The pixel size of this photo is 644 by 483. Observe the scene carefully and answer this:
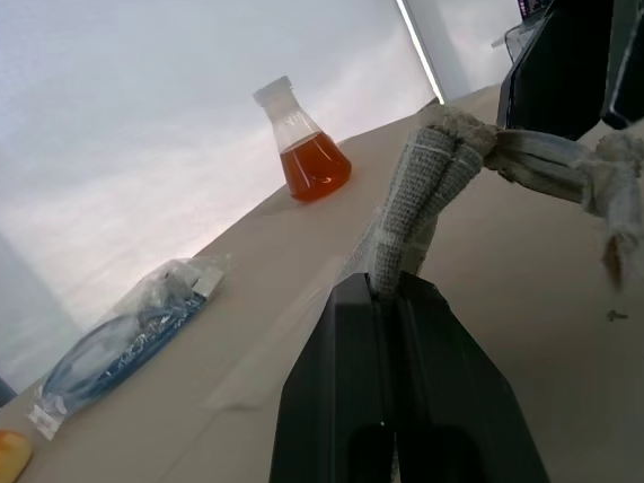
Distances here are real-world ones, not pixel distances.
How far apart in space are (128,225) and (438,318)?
883 millimetres

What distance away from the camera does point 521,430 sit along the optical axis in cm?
5.9

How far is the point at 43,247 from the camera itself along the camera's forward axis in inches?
30.56

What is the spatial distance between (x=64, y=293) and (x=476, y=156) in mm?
865

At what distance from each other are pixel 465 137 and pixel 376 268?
0.096ft

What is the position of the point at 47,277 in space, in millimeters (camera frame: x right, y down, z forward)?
(-476, 62, 778)

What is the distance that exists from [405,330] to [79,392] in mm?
478

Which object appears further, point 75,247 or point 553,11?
point 75,247

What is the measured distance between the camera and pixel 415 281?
0.083 m

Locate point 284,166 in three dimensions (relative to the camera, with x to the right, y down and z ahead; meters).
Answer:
(-0.057, -0.116, 0.700)

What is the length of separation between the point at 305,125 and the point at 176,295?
0.306 meters

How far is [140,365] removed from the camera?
1.553ft

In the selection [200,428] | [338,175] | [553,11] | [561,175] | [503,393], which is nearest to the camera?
[503,393]

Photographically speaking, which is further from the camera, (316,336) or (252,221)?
(252,221)

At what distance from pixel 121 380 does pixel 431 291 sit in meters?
0.472

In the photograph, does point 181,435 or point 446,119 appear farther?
point 181,435

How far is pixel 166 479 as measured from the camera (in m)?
0.290

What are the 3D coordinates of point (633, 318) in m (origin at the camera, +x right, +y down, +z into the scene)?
(0.143, 0.035, 0.196)

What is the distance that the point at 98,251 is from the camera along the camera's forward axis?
2.715ft

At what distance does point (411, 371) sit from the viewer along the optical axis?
2.57 inches

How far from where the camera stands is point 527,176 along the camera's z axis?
0.089m

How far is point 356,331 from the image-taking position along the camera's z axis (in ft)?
0.230

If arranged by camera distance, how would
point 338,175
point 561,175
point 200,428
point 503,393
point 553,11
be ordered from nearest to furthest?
1. point 503,393
2. point 561,175
3. point 553,11
4. point 200,428
5. point 338,175
